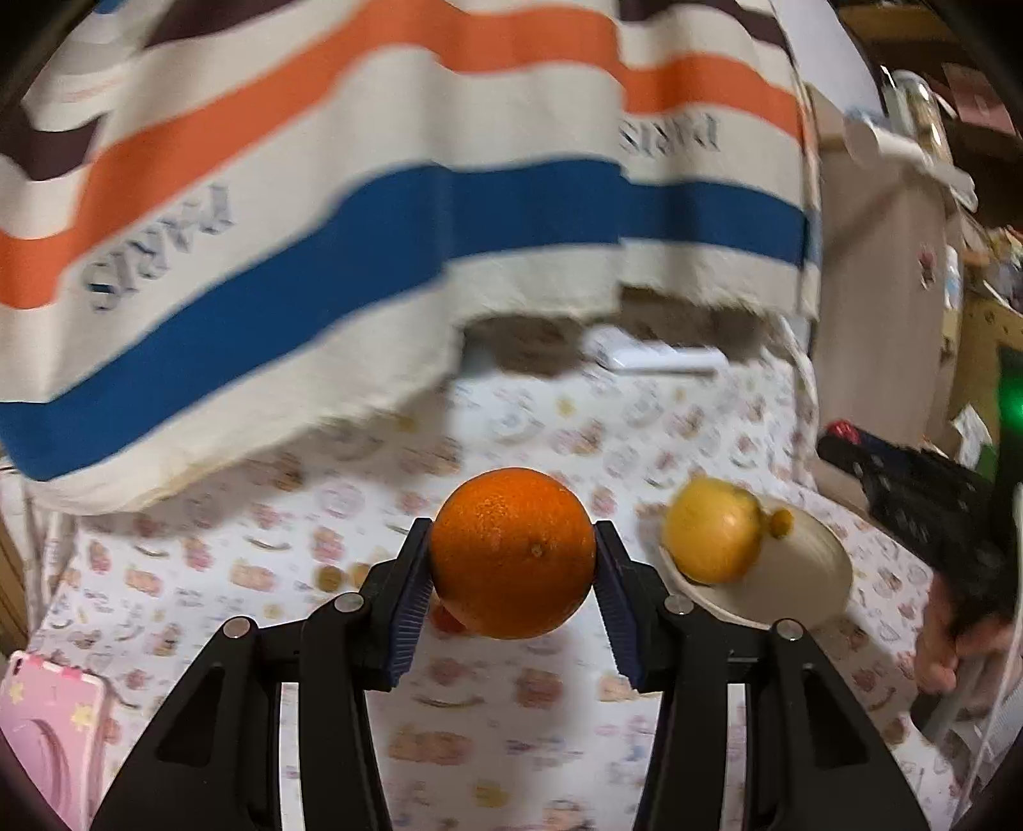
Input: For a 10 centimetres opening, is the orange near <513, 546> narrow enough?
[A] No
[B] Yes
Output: [B]
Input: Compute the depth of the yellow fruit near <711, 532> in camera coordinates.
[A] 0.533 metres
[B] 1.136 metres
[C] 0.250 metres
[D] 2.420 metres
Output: [C]
